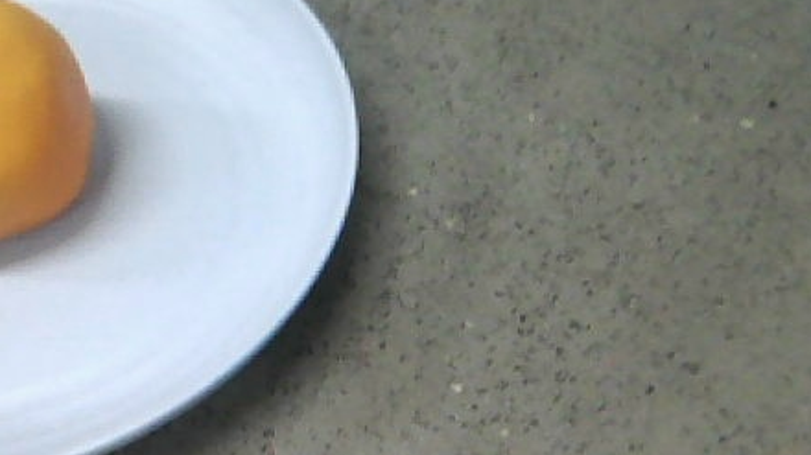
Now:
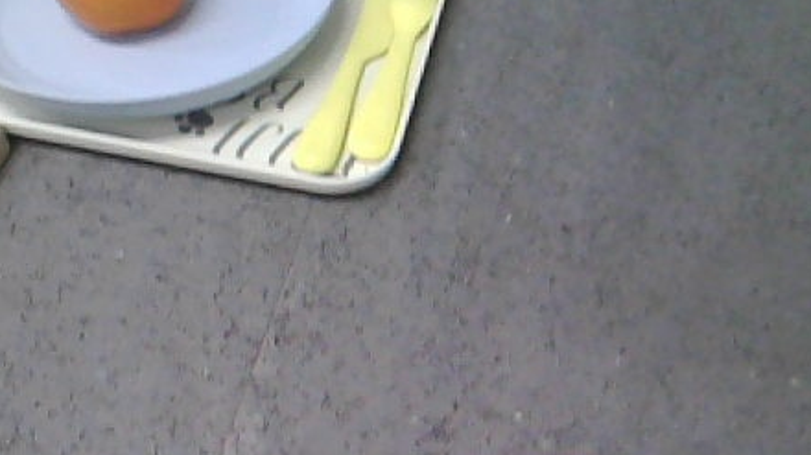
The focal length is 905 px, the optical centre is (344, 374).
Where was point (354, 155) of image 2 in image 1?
out of view
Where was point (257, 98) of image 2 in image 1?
out of view
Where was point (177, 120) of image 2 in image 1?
out of view
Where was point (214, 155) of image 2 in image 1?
out of view
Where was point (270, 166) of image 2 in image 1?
out of view
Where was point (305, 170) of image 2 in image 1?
out of view
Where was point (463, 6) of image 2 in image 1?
out of view
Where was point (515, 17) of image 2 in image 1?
out of view
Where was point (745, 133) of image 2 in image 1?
out of view
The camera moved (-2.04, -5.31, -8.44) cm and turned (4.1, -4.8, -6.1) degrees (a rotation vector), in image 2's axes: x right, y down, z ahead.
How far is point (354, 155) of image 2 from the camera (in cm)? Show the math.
Same point in image 1: out of view, so can't triangulate
Depth by eye ≈ 44.8 cm
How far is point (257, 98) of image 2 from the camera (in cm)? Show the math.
Same point in image 1: out of view, so can't triangulate
Depth by eye ≈ 47.5 cm
